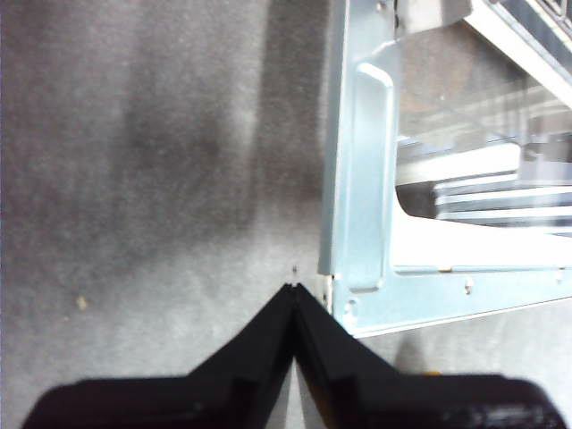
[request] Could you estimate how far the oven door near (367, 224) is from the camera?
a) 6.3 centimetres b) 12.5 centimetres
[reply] b) 12.5 centimetres
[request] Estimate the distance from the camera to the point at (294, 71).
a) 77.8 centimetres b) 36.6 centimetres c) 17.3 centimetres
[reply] c) 17.3 centimetres
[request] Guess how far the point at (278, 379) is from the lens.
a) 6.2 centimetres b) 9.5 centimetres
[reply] b) 9.5 centimetres
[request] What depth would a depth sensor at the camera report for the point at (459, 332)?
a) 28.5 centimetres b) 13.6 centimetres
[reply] a) 28.5 centimetres
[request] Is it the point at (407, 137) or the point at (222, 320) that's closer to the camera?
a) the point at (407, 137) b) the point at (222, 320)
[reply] b) the point at (222, 320)
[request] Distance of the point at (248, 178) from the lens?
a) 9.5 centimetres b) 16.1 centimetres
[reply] b) 16.1 centimetres
